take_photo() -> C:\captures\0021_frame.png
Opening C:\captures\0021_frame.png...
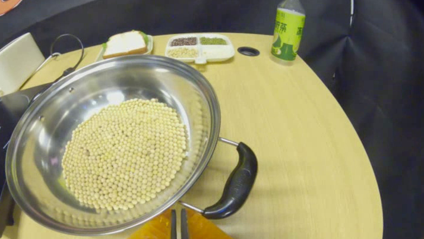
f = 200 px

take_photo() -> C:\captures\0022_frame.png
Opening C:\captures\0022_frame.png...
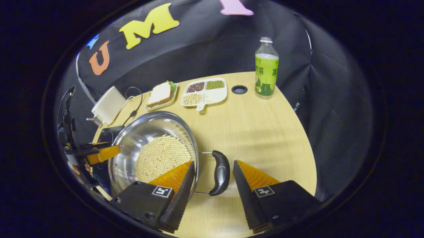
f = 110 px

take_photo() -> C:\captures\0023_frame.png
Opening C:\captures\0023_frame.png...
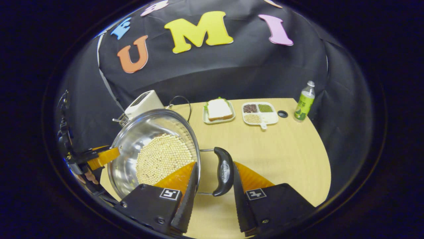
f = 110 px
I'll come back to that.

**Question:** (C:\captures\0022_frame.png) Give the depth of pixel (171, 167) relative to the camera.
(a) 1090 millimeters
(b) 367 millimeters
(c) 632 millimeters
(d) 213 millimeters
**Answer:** d

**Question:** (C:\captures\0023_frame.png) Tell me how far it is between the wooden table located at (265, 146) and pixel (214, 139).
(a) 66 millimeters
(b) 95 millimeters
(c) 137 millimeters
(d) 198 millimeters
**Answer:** d

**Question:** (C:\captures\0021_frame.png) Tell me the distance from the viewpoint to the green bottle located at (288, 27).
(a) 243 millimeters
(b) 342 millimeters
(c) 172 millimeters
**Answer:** b

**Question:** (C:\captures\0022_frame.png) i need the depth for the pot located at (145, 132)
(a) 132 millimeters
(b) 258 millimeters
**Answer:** b

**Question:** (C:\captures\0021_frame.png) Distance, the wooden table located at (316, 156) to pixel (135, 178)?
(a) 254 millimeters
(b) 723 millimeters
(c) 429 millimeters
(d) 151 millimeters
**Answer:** a

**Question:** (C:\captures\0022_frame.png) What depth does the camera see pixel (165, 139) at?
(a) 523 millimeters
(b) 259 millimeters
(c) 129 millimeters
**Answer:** b

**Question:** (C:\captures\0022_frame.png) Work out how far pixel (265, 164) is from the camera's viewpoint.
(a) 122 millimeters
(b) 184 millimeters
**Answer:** b

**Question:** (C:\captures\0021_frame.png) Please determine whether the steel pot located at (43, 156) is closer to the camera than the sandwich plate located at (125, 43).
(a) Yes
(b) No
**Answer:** a

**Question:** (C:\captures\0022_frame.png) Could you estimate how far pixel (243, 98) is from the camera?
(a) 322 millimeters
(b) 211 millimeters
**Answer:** a

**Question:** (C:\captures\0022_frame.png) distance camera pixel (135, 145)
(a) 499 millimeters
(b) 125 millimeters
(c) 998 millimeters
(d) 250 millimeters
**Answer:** d

